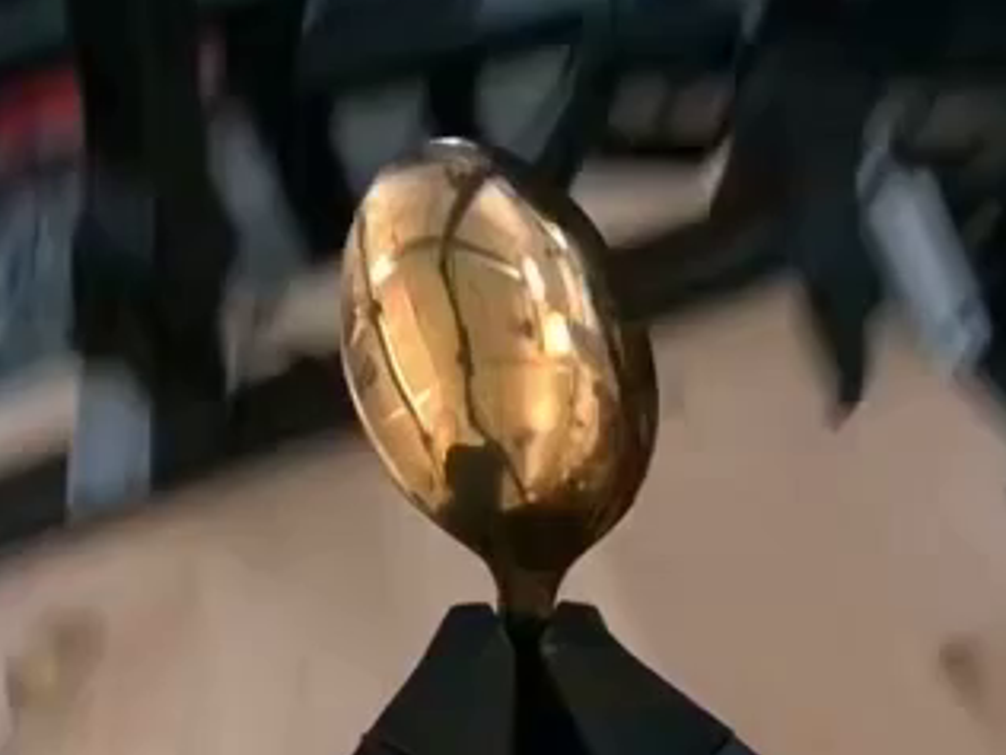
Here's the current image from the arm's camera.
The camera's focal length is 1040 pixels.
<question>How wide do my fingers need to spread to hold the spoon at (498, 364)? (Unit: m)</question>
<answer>0.028 m wide.</answer>
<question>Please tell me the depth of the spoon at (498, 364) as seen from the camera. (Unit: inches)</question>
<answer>About 3.9 in.</answer>
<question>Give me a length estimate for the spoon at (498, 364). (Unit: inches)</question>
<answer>It's 1.7 in long.</answer>
